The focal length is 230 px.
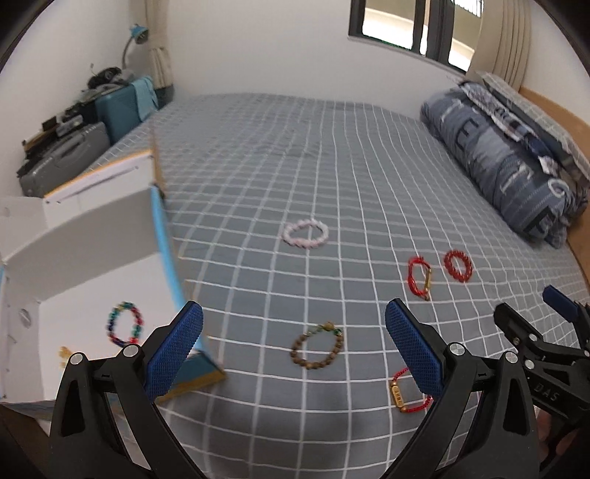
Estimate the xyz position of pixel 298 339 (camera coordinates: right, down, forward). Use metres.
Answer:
(0.007, 0.117, 0.254)

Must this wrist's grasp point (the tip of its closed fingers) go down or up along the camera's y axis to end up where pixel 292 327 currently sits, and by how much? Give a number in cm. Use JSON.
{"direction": "down", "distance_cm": 7.0}

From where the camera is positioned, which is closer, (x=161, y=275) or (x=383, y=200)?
(x=161, y=275)

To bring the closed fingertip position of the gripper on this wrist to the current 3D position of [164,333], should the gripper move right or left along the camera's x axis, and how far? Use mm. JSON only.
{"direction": "left", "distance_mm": 52}

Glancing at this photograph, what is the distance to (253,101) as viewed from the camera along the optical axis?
0.93 metres

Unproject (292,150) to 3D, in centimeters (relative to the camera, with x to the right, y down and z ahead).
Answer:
(-0.1, -27.9, 65.2)

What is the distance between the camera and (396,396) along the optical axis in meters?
0.20

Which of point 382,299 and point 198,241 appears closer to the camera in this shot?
point 382,299

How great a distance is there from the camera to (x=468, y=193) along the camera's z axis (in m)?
0.60

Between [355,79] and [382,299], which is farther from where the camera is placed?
[355,79]

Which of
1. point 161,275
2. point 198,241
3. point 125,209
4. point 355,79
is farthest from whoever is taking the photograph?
point 355,79

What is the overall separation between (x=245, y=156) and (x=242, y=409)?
23.74 inches

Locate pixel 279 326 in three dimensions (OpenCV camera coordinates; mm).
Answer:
(-17, 103, 266)

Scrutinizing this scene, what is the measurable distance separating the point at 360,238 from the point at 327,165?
0.30m

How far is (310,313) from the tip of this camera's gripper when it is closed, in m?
0.16

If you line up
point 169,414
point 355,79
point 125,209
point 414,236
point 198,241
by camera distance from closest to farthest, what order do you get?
point 169,414, point 125,209, point 198,241, point 414,236, point 355,79

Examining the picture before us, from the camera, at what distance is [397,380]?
215 mm

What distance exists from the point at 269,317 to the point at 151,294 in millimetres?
174

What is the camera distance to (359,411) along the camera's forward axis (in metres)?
0.19

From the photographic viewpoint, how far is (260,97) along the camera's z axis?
0.96 meters

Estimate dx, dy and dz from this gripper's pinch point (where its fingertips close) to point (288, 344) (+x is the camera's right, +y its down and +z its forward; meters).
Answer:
(-0.005, 0.086, 0.119)

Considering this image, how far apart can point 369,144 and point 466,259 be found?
0.57 metres

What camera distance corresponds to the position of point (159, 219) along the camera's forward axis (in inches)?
8.39

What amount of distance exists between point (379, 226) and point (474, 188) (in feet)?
1.94

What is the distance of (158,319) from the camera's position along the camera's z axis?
248 millimetres

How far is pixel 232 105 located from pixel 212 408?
43.40 inches

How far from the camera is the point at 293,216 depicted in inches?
16.46
